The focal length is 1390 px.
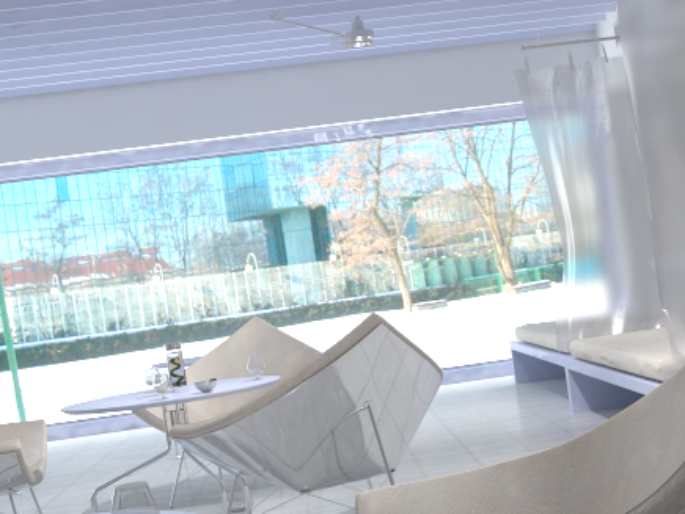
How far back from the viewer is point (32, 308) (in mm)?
11923

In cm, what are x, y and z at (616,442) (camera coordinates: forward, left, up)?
(249, -50, -34)

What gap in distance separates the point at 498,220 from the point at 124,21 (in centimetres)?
480

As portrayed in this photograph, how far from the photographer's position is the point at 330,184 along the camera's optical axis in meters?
12.0

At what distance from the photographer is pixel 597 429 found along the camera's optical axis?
100 inches

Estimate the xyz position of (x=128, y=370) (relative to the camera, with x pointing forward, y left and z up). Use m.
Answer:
(11.93, 1.79, -0.96)

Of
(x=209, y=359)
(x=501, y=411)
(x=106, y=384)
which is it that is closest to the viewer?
(x=209, y=359)

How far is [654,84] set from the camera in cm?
520

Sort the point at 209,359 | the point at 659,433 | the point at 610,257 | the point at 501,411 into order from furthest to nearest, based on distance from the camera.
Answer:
the point at 501,411 > the point at 610,257 > the point at 209,359 > the point at 659,433

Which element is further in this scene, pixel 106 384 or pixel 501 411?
pixel 106 384

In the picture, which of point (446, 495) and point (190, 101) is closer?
point (446, 495)

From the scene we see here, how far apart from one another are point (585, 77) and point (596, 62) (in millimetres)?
101

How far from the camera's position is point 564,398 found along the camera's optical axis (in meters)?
8.17

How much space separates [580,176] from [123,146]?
12.9 feet

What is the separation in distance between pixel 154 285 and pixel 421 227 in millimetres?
2303

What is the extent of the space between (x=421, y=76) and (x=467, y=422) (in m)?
3.40

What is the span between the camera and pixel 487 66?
33.6 feet

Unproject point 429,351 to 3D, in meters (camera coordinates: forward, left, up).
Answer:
(11.97, -0.75, -0.81)

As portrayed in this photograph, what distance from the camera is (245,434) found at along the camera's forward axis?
4.38 m

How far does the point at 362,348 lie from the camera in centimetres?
432

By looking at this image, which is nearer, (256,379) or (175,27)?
(256,379)

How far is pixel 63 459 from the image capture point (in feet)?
28.9

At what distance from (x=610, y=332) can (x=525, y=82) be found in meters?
1.41
